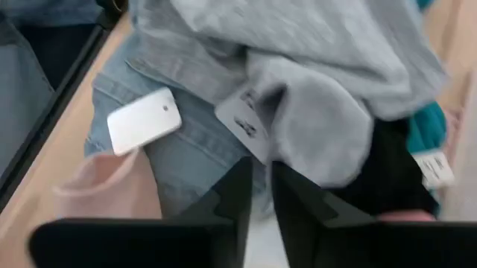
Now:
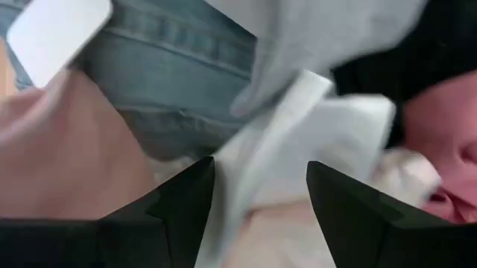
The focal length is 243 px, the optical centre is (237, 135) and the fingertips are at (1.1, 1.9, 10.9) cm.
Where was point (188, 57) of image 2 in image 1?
[216, 161]
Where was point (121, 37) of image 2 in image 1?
[179, 138]
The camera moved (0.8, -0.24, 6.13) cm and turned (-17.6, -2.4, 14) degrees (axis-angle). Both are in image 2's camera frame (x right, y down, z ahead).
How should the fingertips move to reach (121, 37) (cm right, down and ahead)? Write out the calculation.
Same point in image 1: (179, 138)
Lens distortion: small
With the camera's turn undone = (179, 138) rotated by (17.6, 2.4, -14) degrees = (181, 76)
Parallax in x = 181 − 121 = 60 px
Pixels from centre = 181 − 237 = -56 px
Depth = (focal length × move right − pixels from centre × move ahead) ÷ parallax = (243 × 0.8 − (-56) × 6.13) ÷ 60 = (194.4 − (-343.28)) ÷ 60 = 537.68 ÷ 60 = 9.0 cm
Right of the camera = (x − centre x) × depth ÷ focal length = (121 − 237) × 9.0 ÷ 243 = -4.3 cm
Down from the camera = (y − centre y) × depth ÷ focal length = (37 − 135) × 9.0 ÷ 243 = -3.6 cm
Offset = (right, down, depth) − fingertips = (-4.3, -3.6, 9.0) − (1.1, 1.9, 10.9) = (-5.4, -5.5, -1.9) cm
Between the fingers? no
